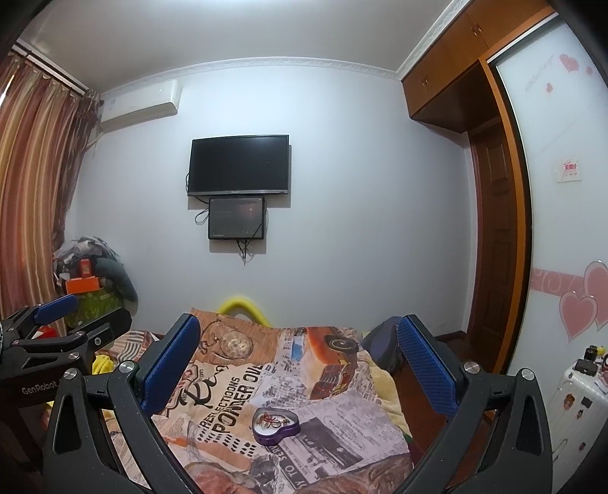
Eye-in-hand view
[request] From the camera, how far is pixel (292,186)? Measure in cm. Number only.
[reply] 164
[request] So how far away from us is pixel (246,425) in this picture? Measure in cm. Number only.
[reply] 40
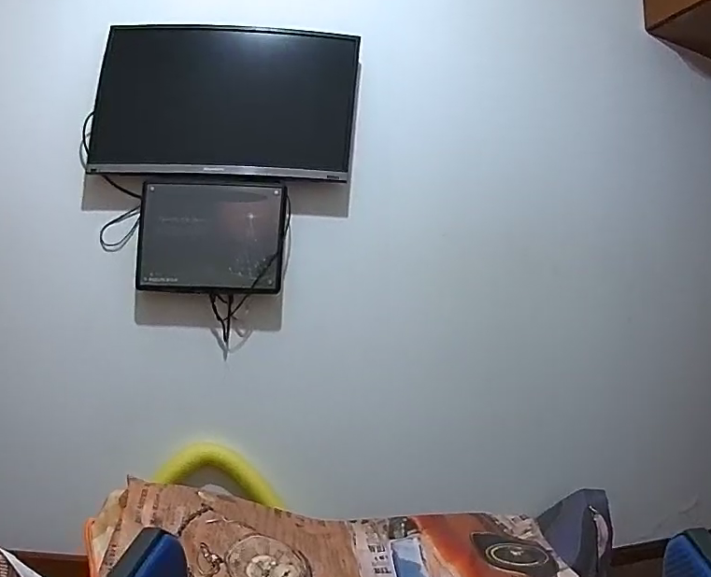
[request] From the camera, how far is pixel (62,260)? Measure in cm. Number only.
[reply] 148
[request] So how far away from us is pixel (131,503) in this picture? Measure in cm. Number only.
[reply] 79
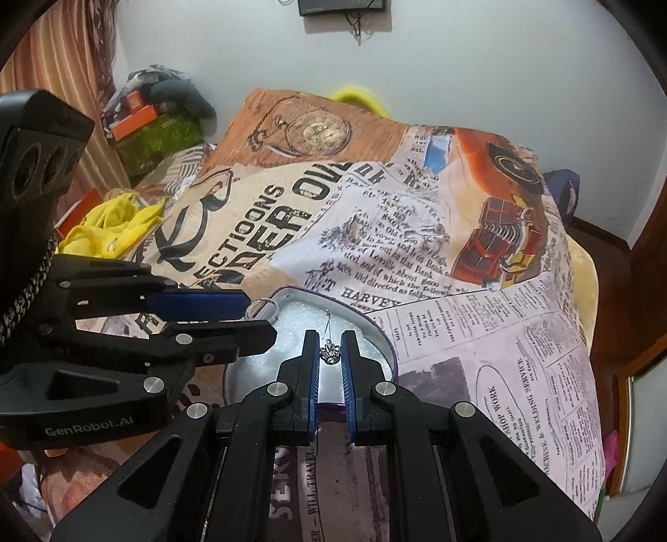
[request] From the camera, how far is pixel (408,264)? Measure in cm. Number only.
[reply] 22
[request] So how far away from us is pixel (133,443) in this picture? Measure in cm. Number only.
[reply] 11
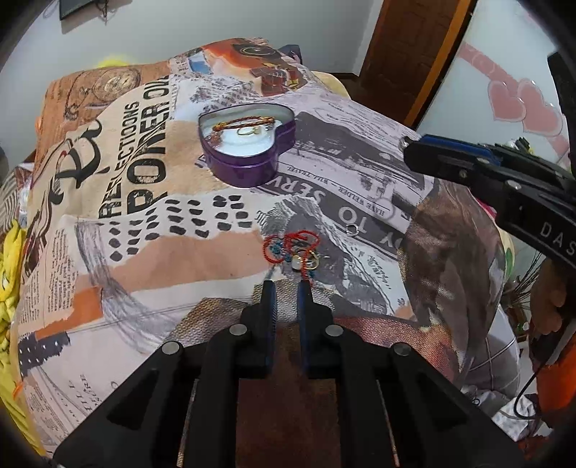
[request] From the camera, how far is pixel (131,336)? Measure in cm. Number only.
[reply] 8
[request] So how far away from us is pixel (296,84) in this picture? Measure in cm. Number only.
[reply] 35
